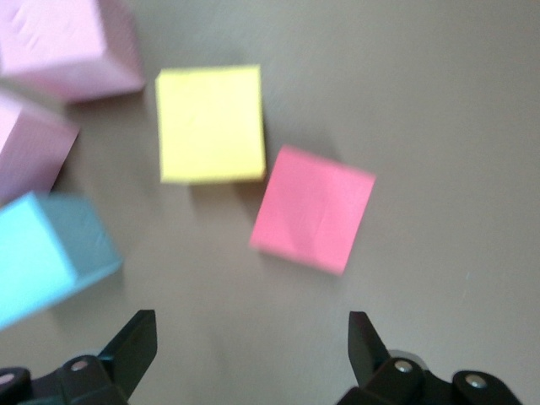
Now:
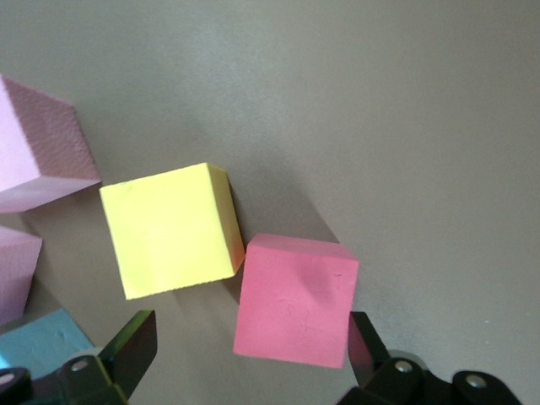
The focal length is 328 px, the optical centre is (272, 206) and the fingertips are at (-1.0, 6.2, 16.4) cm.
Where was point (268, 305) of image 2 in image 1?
[288, 206]
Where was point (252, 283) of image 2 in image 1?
[277, 184]
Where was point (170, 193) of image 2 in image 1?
[220, 90]
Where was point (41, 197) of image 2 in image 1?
[89, 89]
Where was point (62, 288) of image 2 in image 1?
[90, 179]
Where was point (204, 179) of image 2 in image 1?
[254, 82]
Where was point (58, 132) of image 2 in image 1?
[120, 28]
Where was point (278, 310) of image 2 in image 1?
[296, 212]
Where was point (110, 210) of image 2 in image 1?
[164, 95]
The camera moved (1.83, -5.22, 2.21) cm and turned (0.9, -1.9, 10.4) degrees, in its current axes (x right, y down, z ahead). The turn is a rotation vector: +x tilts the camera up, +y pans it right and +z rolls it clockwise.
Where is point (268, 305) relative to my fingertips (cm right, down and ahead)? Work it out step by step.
Match in image 1: (288, 206)
Lens distortion: small
Corrected for the turn = (288, 206) rotated by (-0.9, 1.9, -10.4) degrees = (299, 207)
Disparity in y = 207 - 305 = -98 px
Pixels from centre = 207 - 206 = 1 px
Depth = (focal length * move down - pixels from centre * move ahead) / disparity = (328 * (-5.22) - 1 * 2.21) / (-98) = (-1712.16 - 2.21) / (-98) = -1714.37 / (-98) = 17.5 cm
Right of the camera = (x - centre x) * depth / focal length = (268 - 272) * 17.5 / 328 = -0.2 cm
Down from the camera = (y - centre y) * depth / focal length = (305 - 206) * 17.5 / 328 = 5.3 cm
From the fingertips = (right, down, depth) - fingertips = (-0.2, 5.3, 17.5) - (-1.0, 6.2, 16.4) = (0.8, -0.9, 1.1) cm
Would the fingertips close on that exact spot? maybe
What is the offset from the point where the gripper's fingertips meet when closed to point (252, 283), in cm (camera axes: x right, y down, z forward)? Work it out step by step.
Match in image 1: (277, 184)
Lens distortion: small
Corrected for the turn = (277, 184) rotated by (-0.9, 1.9, -10.4) degrees = (284, 188)
Disparity in y = 188 - 283 = -95 px
Pixels from centre = 188 - 206 = -18 px
Depth = (focal length * move down - pixels from centre * move ahead) / disparity = (328 * (-5.22) - (-18) * 2.21) / (-95) = (-1712.16 - (-39.78)) / (-95) = -1672.38 / (-95) = 17.6 cm
Right of the camera = (x - centre x) * depth / focal length = (252 - 272) * 17.6 / 328 = -1.1 cm
Down from the camera = (y - centre y) * depth / focal length = (283 - 206) * 17.6 / 328 = 4.1 cm
From the fingertips = (right, down, depth) - fingertips = (-1.1, 4.1, 17.6) - (-1.0, 6.2, 16.4) = (-0.1, -2.1, 1.2) cm
Would the fingertips close on that exact spot? no
